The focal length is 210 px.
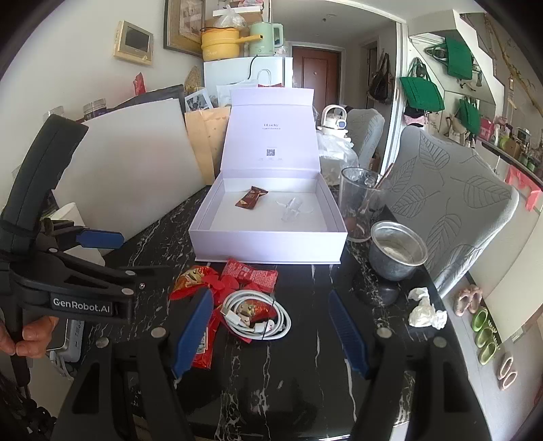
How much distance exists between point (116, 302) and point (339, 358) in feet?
0.72

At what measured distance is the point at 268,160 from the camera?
1.473 feet

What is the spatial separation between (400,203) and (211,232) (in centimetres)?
52.8

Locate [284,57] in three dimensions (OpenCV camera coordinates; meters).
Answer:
(0.083, -0.999, 0.854)

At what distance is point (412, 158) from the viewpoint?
0.49m

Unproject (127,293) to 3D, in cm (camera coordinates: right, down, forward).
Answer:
(-7.5, 3.1, 8.8)

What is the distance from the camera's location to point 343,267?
302mm

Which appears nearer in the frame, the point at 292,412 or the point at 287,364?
the point at 292,412

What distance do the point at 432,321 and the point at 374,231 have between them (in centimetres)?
15.8

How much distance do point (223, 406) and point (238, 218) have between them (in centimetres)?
31.6

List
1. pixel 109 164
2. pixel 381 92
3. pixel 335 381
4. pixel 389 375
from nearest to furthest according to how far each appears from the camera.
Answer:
pixel 389 375 < pixel 335 381 < pixel 109 164 < pixel 381 92

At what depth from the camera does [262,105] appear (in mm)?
496

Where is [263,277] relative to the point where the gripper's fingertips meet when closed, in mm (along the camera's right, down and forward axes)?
(-10, 21, 150)

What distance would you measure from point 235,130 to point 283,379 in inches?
20.36

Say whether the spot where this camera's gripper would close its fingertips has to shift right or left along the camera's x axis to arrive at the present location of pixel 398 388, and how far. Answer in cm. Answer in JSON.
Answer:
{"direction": "right", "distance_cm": 4.0}

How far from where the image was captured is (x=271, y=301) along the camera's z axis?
0.23 meters

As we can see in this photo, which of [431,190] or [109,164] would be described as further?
[431,190]

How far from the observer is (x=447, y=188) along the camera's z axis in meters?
0.38

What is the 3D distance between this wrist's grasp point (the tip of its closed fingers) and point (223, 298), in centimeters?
11.4

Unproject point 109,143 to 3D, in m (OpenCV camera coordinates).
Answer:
(-0.283, -0.162, 0.260)

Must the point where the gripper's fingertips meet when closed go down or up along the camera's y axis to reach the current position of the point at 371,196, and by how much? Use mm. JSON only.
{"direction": "up", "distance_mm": 93}

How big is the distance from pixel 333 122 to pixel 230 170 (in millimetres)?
398

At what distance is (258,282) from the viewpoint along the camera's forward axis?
0.900 feet

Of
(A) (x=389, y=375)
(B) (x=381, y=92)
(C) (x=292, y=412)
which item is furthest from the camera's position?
(B) (x=381, y=92)

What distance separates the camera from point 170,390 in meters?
0.05

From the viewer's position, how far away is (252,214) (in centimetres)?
40.6

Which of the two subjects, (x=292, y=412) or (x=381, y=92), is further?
(x=381, y=92)
